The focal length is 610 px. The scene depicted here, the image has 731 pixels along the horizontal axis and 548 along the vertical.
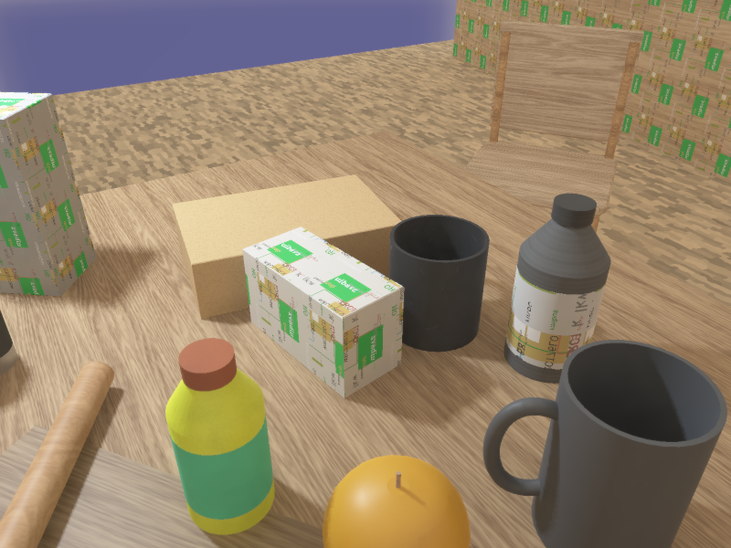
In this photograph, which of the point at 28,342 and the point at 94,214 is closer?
the point at 28,342

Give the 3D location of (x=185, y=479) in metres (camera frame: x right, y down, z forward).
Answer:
(-0.106, 0.121, 0.359)

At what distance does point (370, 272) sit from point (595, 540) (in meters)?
0.244

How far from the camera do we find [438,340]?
51.9cm

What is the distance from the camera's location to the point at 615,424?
1.272 feet

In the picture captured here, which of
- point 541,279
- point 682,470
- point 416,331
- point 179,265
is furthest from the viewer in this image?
point 179,265

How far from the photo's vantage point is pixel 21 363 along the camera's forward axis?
513 millimetres

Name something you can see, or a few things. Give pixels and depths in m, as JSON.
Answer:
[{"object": "box", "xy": [325, 309], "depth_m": 0.449}, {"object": "bottle", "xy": [556, 290], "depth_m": 0.447}, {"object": "mug", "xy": [439, 284], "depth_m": 0.489}]

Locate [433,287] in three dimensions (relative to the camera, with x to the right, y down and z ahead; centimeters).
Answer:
(5.5, 1.1, 49.1)

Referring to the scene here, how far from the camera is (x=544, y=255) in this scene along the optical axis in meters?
0.448

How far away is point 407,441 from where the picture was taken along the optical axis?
440mm

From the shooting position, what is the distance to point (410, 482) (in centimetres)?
31.9

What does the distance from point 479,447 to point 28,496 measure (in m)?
0.293

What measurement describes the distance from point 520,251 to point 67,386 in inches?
14.73

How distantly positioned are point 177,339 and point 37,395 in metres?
0.116

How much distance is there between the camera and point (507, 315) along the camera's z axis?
57.1 centimetres

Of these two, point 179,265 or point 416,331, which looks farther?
point 179,265

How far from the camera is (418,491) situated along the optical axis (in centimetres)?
31.5
